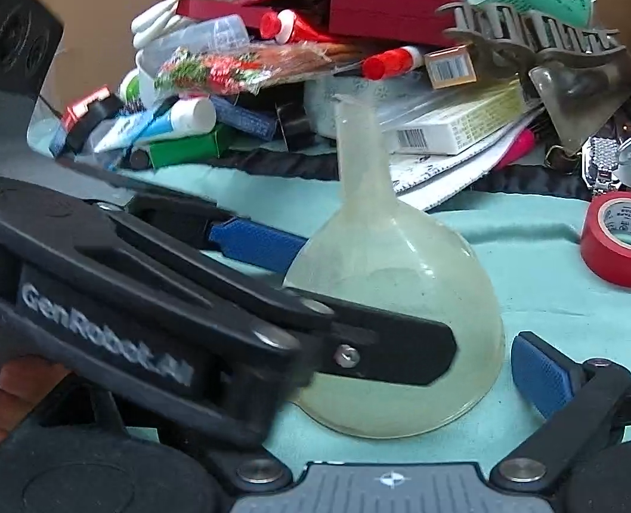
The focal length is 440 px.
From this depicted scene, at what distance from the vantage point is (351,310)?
0.329 feet

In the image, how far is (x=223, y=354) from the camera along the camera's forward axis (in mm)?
69

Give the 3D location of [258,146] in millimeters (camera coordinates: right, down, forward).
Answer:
(-47, -87, 348)

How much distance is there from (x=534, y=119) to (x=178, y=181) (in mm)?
264

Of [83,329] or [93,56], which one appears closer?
[83,329]

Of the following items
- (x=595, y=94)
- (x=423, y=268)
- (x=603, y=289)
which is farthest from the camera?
(x=595, y=94)

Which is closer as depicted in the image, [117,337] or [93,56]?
[117,337]

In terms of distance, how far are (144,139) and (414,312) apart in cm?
30.8

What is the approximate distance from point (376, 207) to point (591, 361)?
0.071 metres

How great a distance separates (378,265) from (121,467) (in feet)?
0.274

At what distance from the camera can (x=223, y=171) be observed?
0.323 metres

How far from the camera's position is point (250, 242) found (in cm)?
19.4

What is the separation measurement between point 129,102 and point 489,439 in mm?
467

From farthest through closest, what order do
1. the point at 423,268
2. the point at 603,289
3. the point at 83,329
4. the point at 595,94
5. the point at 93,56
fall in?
the point at 93,56
the point at 595,94
the point at 603,289
the point at 423,268
the point at 83,329

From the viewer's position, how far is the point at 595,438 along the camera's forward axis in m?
0.062

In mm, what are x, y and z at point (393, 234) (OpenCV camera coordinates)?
(21, -6, 120)

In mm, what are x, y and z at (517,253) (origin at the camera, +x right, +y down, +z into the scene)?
(95, -1, 195)

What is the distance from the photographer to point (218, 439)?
0.246 feet

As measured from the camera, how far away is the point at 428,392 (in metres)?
0.127

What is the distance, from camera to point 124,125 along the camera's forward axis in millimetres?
383

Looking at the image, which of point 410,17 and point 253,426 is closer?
point 253,426

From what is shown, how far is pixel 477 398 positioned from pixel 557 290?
0.071m

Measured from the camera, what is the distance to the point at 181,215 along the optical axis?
7.13 inches
